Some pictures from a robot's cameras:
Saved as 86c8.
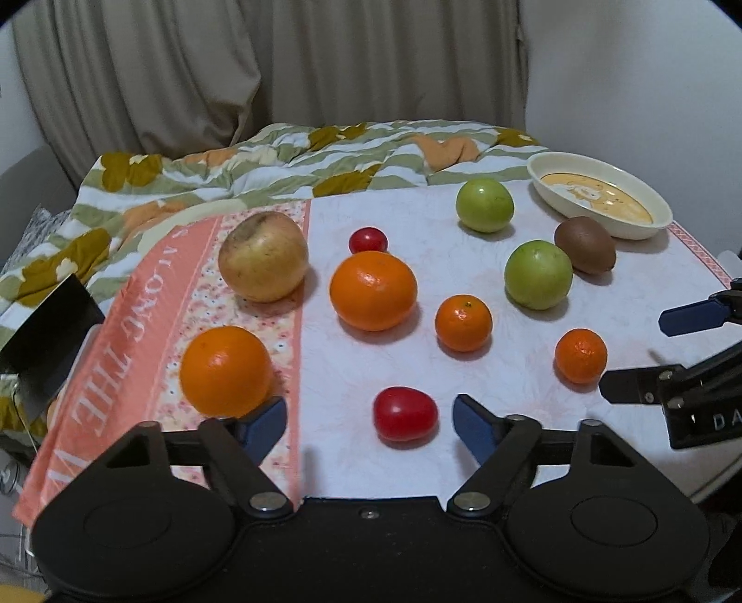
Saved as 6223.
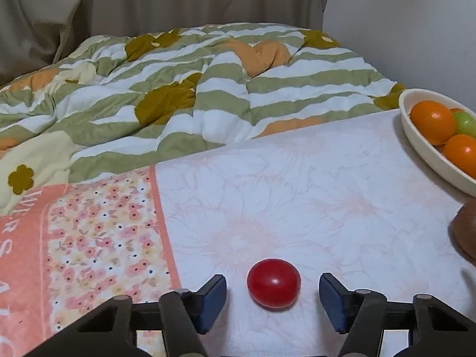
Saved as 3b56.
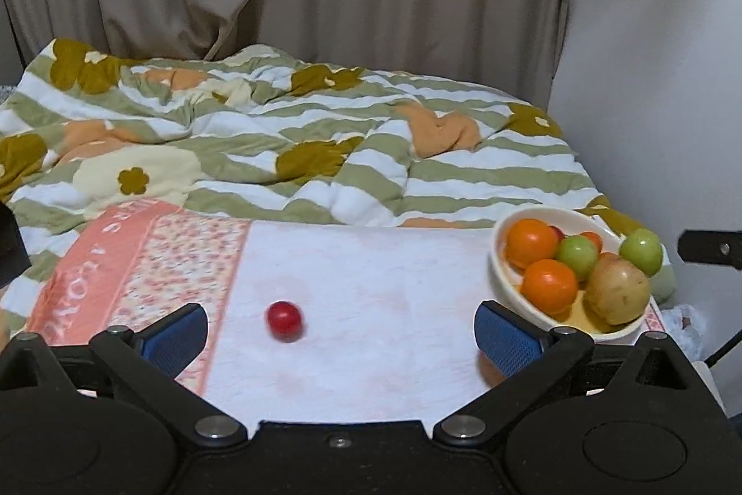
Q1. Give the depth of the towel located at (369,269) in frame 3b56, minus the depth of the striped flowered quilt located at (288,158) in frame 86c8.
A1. -595 mm

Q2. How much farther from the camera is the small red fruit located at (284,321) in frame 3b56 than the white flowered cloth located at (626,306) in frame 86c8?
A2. 105 mm

